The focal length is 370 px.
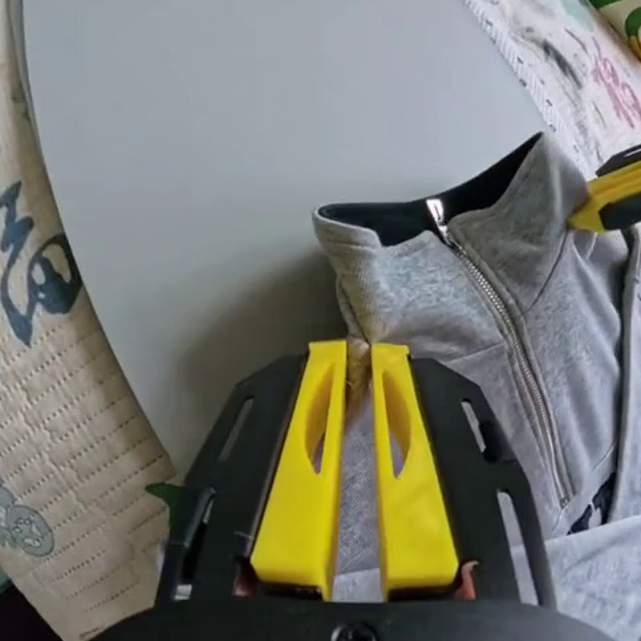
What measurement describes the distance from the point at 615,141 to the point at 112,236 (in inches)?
27.16

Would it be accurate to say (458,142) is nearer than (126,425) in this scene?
No

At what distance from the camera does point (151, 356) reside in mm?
218

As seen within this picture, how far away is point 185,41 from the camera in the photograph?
10.19 inches

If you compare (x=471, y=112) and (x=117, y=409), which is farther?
(x=471, y=112)

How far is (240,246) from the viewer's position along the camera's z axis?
247 millimetres

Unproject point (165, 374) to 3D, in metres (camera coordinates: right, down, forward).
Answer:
(-0.096, 0.032, 0.218)

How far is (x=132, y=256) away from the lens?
0.22m

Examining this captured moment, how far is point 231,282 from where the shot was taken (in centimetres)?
24.0

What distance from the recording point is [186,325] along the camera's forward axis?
8.95 inches

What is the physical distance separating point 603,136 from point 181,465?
67.8cm

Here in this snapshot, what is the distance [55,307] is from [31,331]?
2.4cm

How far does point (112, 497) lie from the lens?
8.21 inches

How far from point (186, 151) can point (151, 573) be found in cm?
28.5

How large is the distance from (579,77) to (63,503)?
82.9 cm

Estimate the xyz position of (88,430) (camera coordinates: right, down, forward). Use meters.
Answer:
(-0.153, 0.067, 0.212)

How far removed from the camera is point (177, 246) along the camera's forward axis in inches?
9.24

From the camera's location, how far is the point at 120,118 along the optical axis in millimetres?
234

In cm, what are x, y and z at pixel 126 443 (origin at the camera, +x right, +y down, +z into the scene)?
(-12.6, 7.6, 21.6)

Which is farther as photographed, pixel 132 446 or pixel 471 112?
pixel 471 112

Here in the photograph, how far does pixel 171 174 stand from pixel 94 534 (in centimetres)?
24.8
